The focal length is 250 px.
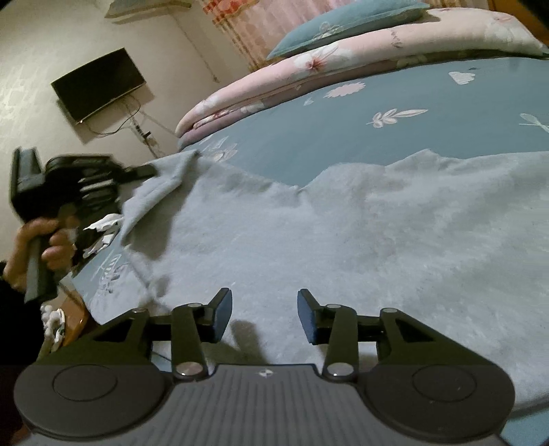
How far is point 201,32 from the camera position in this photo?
85.69 inches

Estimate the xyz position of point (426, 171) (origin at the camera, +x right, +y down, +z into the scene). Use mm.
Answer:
(178, -70, 236)

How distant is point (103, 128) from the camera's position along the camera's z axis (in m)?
1.560

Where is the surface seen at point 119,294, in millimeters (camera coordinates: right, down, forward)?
(-287, 119, 434)

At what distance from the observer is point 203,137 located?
1.353 meters

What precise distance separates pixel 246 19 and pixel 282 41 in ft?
5.617

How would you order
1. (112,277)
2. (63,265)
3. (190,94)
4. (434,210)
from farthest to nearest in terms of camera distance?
1. (190,94)
2. (112,277)
3. (63,265)
4. (434,210)

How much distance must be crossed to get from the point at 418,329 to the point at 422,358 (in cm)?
1.9

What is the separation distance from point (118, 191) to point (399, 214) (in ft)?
0.995

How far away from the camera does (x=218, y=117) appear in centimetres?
121.7

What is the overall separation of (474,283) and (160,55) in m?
2.738

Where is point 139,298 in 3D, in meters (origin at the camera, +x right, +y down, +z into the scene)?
(-0.211, 0.107, 0.381)

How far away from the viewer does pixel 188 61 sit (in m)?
2.122

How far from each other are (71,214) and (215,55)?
2950mm

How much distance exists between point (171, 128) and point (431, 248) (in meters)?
2.305

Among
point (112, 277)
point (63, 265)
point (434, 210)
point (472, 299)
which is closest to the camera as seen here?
point (472, 299)

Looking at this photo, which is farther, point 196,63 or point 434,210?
point 196,63

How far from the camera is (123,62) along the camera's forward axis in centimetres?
150.2

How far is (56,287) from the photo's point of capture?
215mm

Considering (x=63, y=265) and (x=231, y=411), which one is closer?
(x=231, y=411)

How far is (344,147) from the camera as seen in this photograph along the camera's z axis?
16.18 inches

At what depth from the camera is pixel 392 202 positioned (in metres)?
0.231

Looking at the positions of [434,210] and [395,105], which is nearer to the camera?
[434,210]
